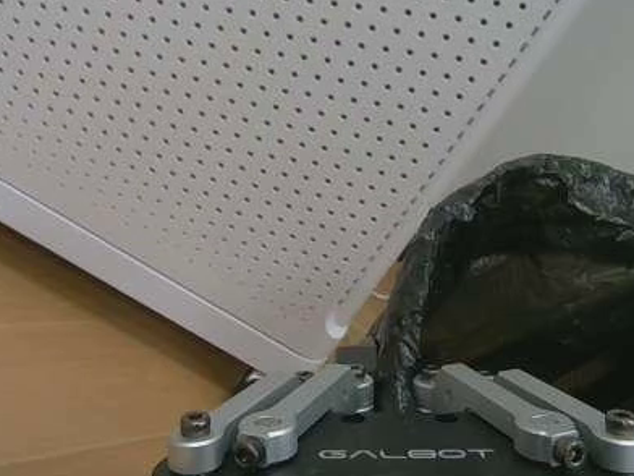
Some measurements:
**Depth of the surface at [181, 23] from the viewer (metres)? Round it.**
0.51m.

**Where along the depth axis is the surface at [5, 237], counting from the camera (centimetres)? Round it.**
71cm.

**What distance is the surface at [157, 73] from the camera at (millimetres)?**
529mm.

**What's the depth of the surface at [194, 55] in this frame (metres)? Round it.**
0.52m.

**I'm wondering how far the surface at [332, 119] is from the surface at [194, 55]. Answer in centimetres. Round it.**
12cm.

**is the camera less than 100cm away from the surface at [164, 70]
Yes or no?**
Yes.

